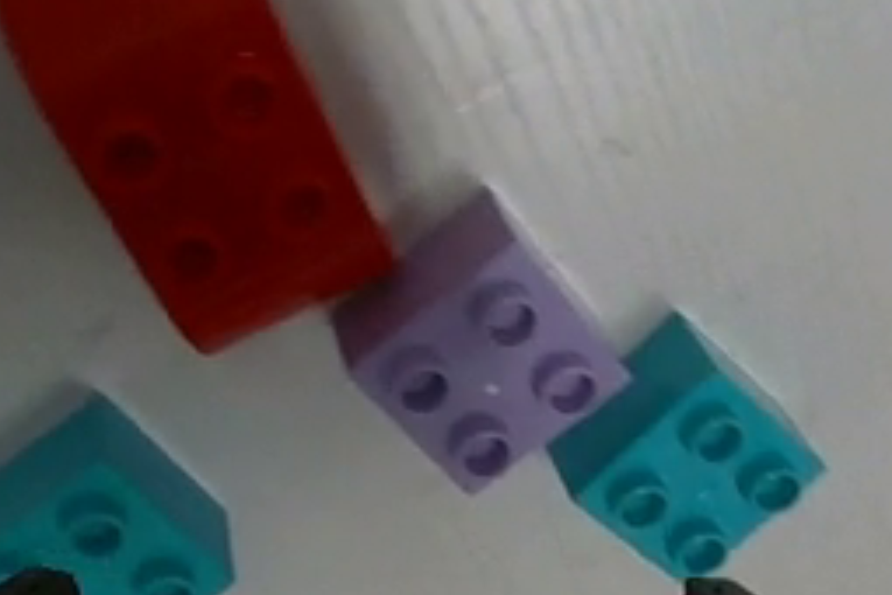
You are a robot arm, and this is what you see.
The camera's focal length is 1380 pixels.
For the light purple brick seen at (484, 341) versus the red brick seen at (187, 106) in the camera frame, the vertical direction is down.
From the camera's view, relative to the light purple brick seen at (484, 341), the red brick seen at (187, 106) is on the left.
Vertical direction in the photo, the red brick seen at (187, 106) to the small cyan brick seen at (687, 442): down.
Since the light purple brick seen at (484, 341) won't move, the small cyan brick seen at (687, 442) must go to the left in the image to meet it.
